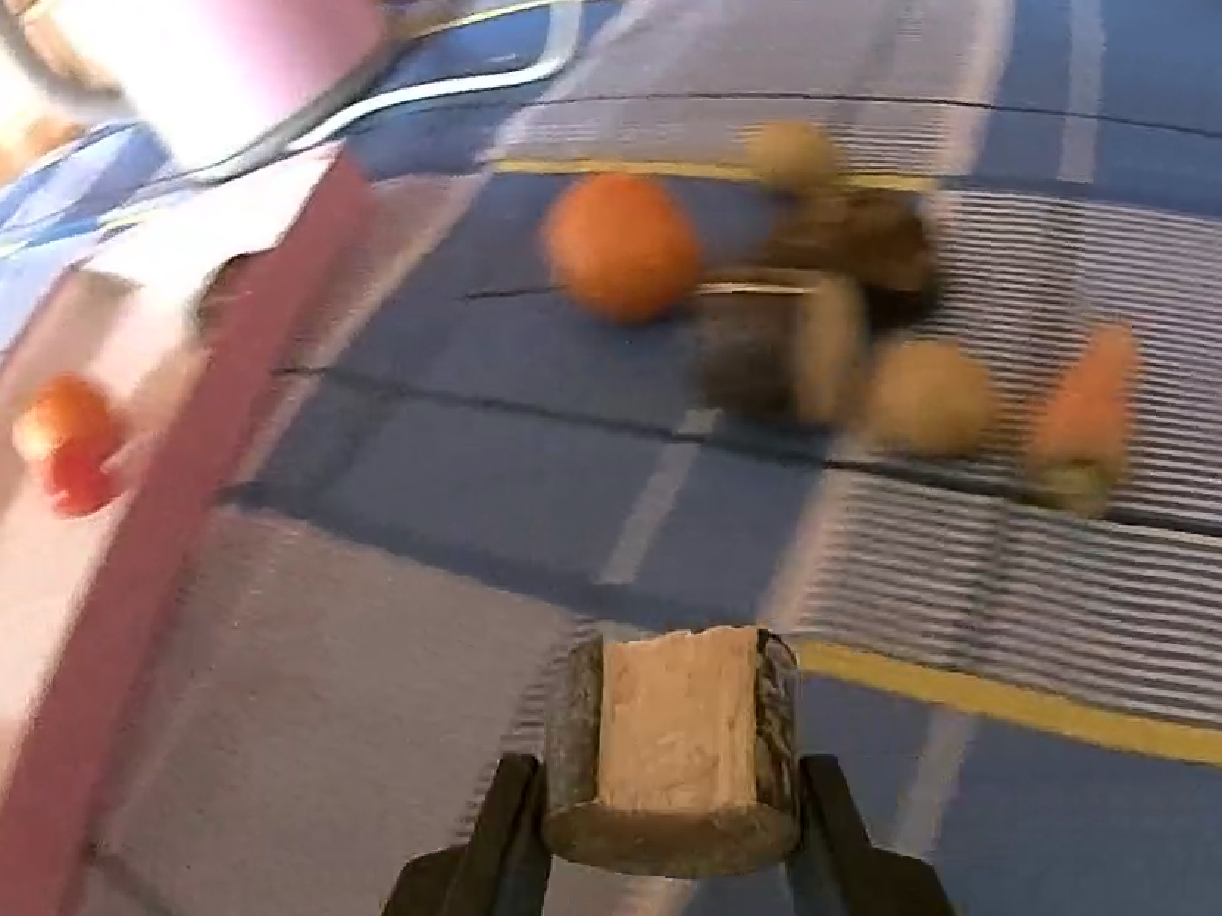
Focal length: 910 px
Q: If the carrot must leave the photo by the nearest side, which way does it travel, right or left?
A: Right
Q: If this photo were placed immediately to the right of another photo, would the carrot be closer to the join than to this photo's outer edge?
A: No
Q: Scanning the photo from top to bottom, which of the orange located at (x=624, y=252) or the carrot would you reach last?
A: The carrot
